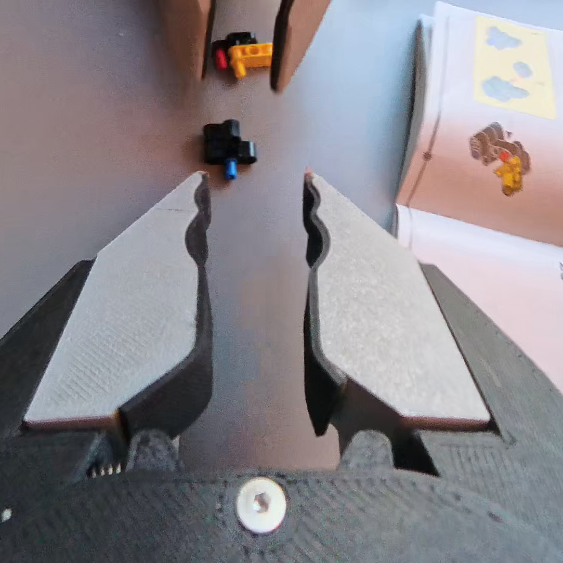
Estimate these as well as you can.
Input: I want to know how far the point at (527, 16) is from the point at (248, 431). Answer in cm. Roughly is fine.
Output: 26 cm
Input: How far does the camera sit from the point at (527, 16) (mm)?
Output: 226 mm
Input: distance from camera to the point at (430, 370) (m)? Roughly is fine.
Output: 0.08 m
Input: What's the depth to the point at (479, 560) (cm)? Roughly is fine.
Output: 5 cm
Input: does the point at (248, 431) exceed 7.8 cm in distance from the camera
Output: Yes
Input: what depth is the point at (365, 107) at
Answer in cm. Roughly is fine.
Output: 20 cm
